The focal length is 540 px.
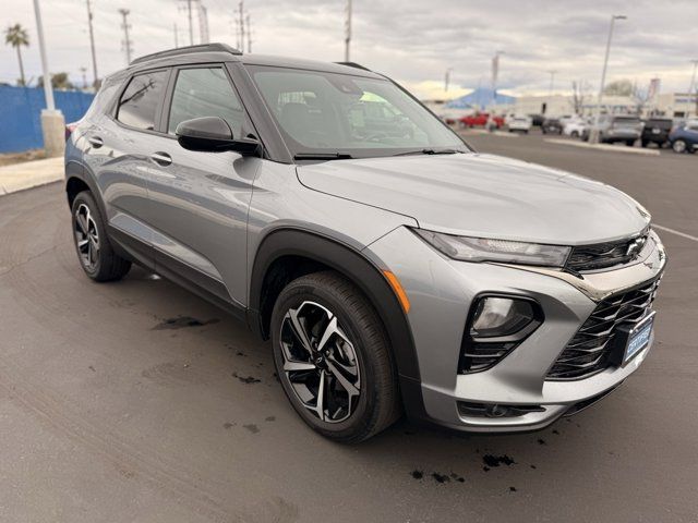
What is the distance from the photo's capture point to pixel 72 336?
3590 mm

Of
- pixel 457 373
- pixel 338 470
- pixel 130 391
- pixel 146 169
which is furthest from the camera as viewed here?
pixel 146 169

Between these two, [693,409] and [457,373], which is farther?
[693,409]

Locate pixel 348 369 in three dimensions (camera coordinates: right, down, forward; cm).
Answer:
(0, 47, 233)

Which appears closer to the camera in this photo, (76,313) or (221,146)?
(221,146)

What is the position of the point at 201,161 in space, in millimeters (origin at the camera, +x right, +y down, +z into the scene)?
(-817, -552, 2967)

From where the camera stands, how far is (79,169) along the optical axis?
4.46 metres

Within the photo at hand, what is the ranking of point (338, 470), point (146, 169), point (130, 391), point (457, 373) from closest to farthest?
point (457, 373) → point (338, 470) → point (130, 391) → point (146, 169)

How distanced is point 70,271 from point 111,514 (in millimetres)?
3426

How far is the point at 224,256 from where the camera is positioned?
2896 mm

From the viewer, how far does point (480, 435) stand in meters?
2.05

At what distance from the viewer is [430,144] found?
333 cm

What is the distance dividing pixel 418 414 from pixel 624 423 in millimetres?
1364

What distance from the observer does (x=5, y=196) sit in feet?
30.1

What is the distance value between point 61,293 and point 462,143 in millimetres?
3366

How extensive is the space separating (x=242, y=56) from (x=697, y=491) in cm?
314

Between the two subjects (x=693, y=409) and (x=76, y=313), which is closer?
(x=693, y=409)

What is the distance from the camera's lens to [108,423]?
2.64 meters

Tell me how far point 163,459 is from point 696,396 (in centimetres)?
292

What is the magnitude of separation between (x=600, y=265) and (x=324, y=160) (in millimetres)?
1326

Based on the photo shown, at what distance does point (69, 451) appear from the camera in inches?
95.3

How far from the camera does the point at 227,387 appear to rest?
9.93ft

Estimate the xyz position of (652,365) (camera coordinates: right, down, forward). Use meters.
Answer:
(1.95, 0.67, 3.45)
